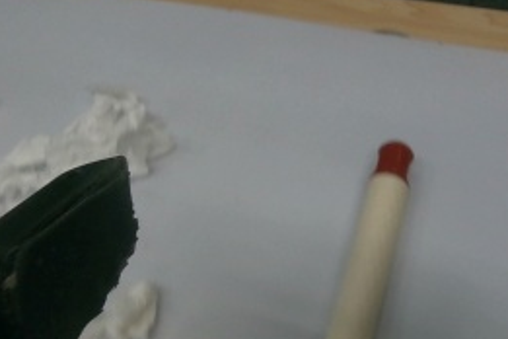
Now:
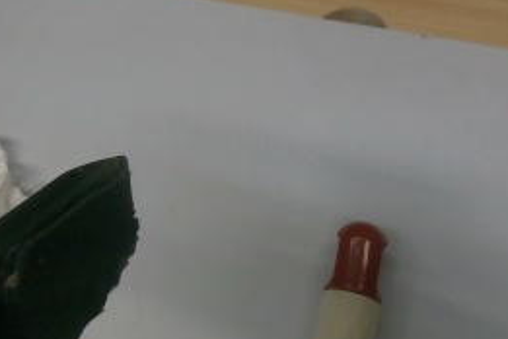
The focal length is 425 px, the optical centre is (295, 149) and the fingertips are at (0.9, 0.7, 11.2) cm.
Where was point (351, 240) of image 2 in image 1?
[388, 147]
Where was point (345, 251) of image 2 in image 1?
[384, 152]
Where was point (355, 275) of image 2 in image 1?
[392, 161]
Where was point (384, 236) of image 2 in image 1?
[412, 153]
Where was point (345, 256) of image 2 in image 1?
[384, 154]
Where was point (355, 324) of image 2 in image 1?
[387, 209]
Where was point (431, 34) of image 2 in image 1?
[445, 41]
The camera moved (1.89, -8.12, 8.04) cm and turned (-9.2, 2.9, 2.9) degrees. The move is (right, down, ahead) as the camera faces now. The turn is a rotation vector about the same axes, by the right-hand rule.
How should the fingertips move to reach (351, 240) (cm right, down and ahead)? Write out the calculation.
Match in image 1: (388, 147)
Lens distortion: small
Corrected for the turn = (388, 147) rotated by (9.2, -2.9, -2.9) degrees = (365, 74)
Disparity in y = 74 - 240 = -166 px
Pixels from centre = 74 - 149 = -75 px
Depth = (focal length × move down - pixels from centre × move ahead) / disparity = (425 × (-8.12) - (-75) × 8.04) / (-166) = (-3451 - (-603)) / (-166) = -2848 / (-166) = 17.2 cm
Right of the camera = (x - centre x) × depth / focal length = (351 - 295) × 17.2 / 425 = 2.3 cm
Down from the camera = (y - centre y) × depth / focal length = (240 - 149) × 17.2 / 425 = 3.7 cm
From the fingertips = (right, down, depth) - fingertips = (2.3, 3.7, 17.2) - (0.9, 0.7, 11.2) = (1.4, 3.0, 6.0) cm
Between the fingers? no
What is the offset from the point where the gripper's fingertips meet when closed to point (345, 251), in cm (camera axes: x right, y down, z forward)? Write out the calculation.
Match in image 1: (384, 152)
Lens distortion: small
Corrected for the turn = (384, 152) rotated by (9.2, -2.9, -2.9) degrees = (361, 80)
Disparity in y = 80 - 251 = -171 px
Pixels from centre = 80 - 149 = -69 px
Depth = (focal length × move down - pixels from centre × move ahead) / disparity = (425 × (-8.12) - (-69) × 8.04) / (-171) = (-3451 - (-554.76)) / (-171) = -2896.24 / (-171) = 16.9 cm
Right of the camera = (x - centre x) × depth / focal length = (345 - 295) × 16.9 / 425 = 2.0 cm
Down from the camera = (y - centre y) × depth / focal length = (251 - 149) × 16.9 / 425 = 4.1 cm
From the fingertips = (right, down, depth) - fingertips = (2.0, 4.1, 16.9) - (0.9, 0.7, 11.2) = (1.1, 3.4, 5.7) cm
Between the fingers? no
